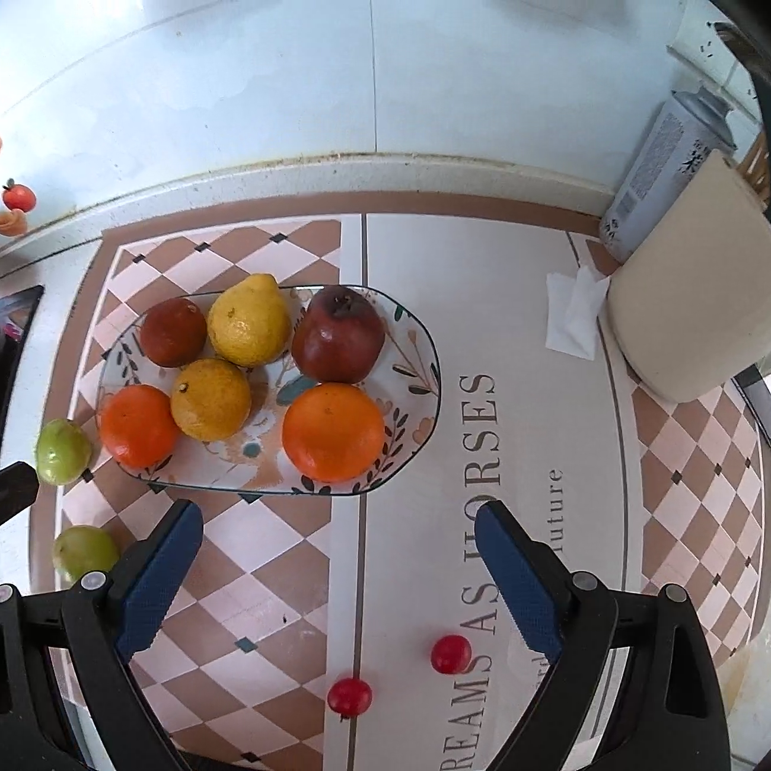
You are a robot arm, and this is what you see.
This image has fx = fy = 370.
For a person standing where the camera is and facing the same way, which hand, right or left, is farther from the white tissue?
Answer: Left.
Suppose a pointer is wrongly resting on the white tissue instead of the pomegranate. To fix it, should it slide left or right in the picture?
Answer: Left.
